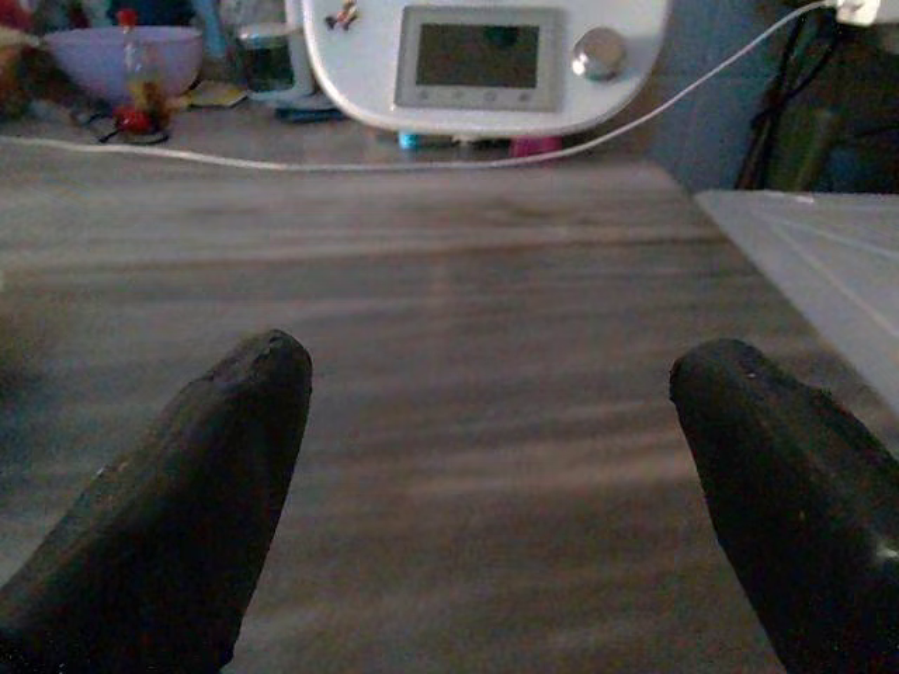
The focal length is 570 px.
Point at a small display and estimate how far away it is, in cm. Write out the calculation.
Pixel: (460, 55)
Opposite edges: (419, 54), (537, 57)
Apparent size = sqrt((537 - 419)^2 + (57 - 54)^2) = 118 px
True size: about 8.6 cm
Distance from the camera = focal length * true size / apparent size = 570 * 8.6 / 118 = 41.5 cm
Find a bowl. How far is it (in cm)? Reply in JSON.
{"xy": [166, 41], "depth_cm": 51.5}
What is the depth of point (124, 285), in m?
0.252
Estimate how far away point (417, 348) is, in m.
0.211
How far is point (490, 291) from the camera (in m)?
0.250
